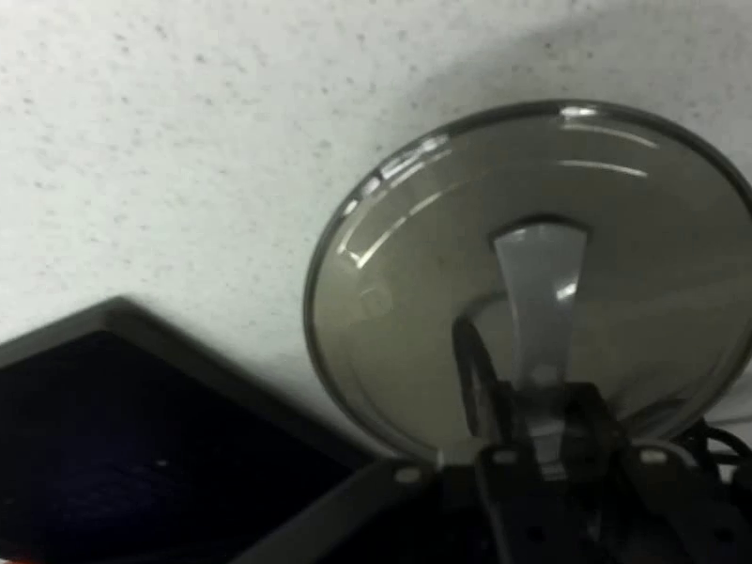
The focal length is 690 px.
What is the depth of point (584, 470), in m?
0.14
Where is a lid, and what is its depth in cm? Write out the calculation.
Position in the image: (567, 198)
Edges: (522, 104), (548, 383)
Span in the image = sqrt((548 - 522)^2 + (383 - 104)^2) = 280 px
Real span ≈ 6.4 cm
Distance = focal length * real span / span in the image = 690 * 6.4 / 280 = 15.8 cm
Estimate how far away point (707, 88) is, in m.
0.18
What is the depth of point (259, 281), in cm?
26.1
